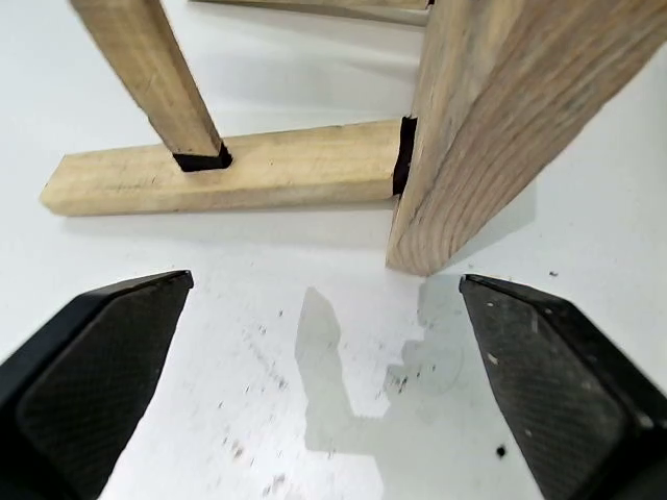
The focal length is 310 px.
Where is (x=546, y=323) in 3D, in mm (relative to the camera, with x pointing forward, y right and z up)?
(63, 42, -11)

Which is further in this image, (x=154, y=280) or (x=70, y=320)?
(x=154, y=280)

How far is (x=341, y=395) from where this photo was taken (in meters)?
0.139

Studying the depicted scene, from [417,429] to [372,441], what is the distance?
0.063 feet

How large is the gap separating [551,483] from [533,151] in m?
0.073

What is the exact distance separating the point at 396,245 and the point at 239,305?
0.275 feet

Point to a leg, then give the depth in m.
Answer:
(271,168), 0.162 m

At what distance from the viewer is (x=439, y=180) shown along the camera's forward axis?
3.61 inches

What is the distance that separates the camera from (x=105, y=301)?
66 millimetres

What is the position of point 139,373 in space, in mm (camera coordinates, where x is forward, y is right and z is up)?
(75, -46, -25)

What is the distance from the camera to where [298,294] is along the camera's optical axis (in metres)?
0.158

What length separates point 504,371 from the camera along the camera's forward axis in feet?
0.254

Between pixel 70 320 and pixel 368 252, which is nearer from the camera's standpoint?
pixel 70 320

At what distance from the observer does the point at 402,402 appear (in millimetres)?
135

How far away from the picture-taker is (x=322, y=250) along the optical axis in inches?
6.51

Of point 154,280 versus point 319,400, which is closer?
point 154,280

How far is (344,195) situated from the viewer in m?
0.161

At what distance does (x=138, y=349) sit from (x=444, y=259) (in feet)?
0.378
